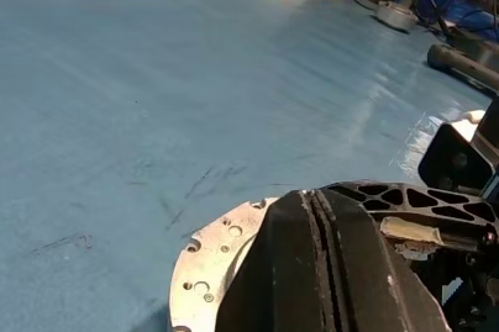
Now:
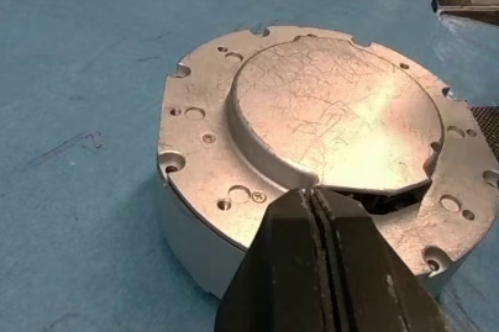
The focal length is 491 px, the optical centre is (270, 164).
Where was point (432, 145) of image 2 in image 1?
hidden
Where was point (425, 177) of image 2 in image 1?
hidden
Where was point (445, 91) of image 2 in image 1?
hidden
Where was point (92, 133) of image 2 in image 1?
[84, 237]
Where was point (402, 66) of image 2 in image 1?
hidden
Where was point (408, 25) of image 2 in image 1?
hidden
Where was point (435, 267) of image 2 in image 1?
out of view
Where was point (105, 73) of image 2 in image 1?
[102, 188]
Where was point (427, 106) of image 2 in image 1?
hidden
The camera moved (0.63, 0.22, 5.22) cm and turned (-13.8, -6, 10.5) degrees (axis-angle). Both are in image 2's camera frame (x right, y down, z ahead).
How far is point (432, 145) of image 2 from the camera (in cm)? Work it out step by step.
Match in image 1: hidden, so can't triangulate
Depth ≈ 12.3 cm
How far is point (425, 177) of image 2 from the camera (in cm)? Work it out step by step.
Match in image 1: hidden, so can't triangulate
Depth ≈ 11.5 cm
